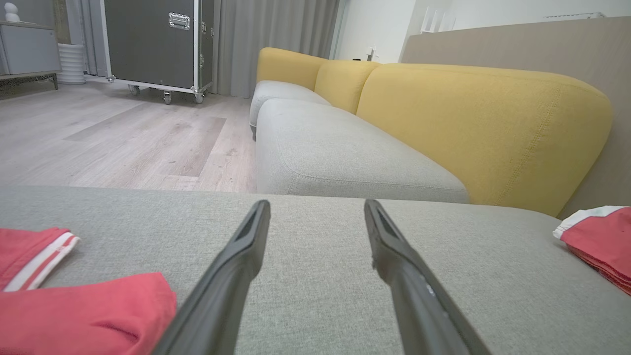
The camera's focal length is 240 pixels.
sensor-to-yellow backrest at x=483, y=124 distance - 0.71 m.
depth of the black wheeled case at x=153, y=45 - 1.92 m.
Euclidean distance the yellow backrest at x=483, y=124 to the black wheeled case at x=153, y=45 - 2.41 m.
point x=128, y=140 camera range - 1.30 m.
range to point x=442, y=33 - 1.32 m.
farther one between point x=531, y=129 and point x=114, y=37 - Point x=114, y=37.
